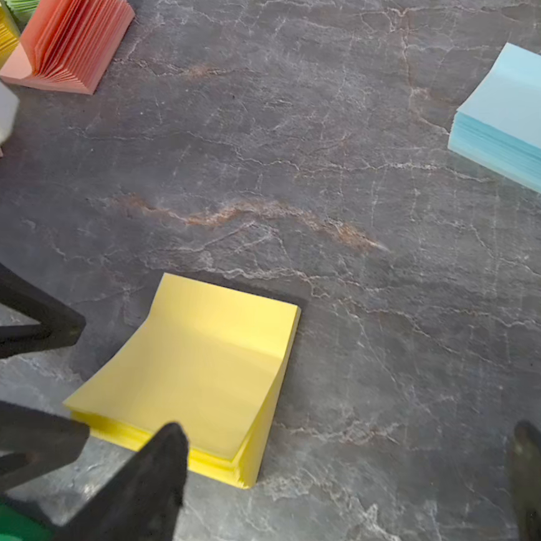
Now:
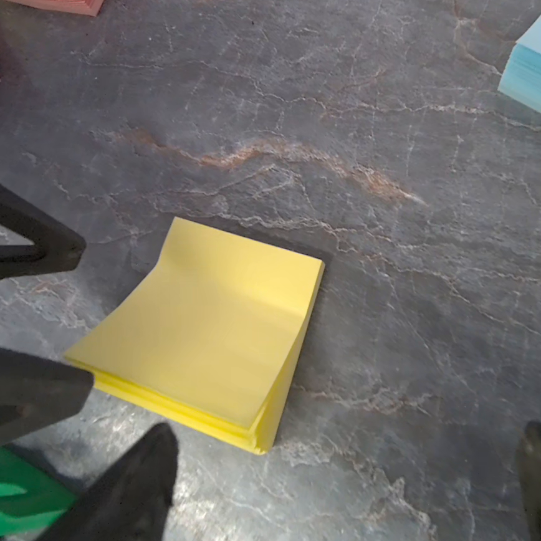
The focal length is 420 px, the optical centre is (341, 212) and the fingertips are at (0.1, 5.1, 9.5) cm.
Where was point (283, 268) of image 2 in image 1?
[263, 315]
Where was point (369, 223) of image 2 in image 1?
[340, 270]
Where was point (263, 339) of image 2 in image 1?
[246, 380]
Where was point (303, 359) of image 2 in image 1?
[283, 398]
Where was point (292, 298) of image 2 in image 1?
[272, 341]
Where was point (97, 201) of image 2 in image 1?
[92, 261]
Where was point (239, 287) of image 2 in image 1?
[223, 334]
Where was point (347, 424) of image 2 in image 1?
[324, 456]
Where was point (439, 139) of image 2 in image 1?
[398, 193]
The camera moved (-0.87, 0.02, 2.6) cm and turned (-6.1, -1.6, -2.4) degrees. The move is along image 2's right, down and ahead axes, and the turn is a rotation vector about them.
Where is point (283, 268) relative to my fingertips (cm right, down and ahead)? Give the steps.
Same point in image 1: (263, 315)
Lens distortion: small
With the camera's turn undone = (263, 315) rotated by (6.1, 1.6, 2.4) degrees = (273, 265)
Disparity in x = 273 - 283 = -10 px
Pixels from centre = 273 - 341 = -68 px
Depth = (focal length · move right - pixels from centre · move ahead) / disparity = (420 · (-0.87) - (-68) · 2.6) / (-10) = (-365.4 - (-176.8)) / (-10) = -188.6 / (-10) = 18.9 cm
Right of the camera = (x - centre x) · depth / focal length = (283 - 341) · 18.9 / 420 = -2.6 cm
Down from the camera = (y - centre y) · depth / focal length = (268 - 212) · 18.9 / 420 = 2.5 cm
Offset = (right, down, depth) - fingertips = (-2.6, 2.5, 18.9) - (0.1, 5.1, 9.5) = (-2.7, -2.6, 9.4) cm
Between the fingers? no
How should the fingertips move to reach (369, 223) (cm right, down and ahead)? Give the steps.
Same point in image 1: (340, 270)
Lens distortion: small
With the camera's turn undone = (340, 270) rotated by (6.1, 1.6, 2.4) degrees = (350, 225)
Disparity in x = 350 - 369 = -19 px
Pixels from centre = 350 - 341 = 9 px
Depth = (focal length · move right - pixels from centre · move ahead) / disparity = (420 · (-0.87) - 9 · 2.6) / (-19) = (-365.4 - 23.4) / (-19) = -388.8 / (-19) = 20.5 cm
Right of the camera = (x - centre x) · depth / focal length = (369 - 341) · 20.5 / 420 = 1.4 cm
Down from the camera = (y - centre y) · depth / focal length = (223 - 212) · 20.5 / 420 = 0.5 cm
Offset = (right, down, depth) - fingertips = (1.4, 0.5, 20.5) - (0.1, 5.1, 9.5) = (1.3, -4.6, 11.0) cm
Between the fingers? no
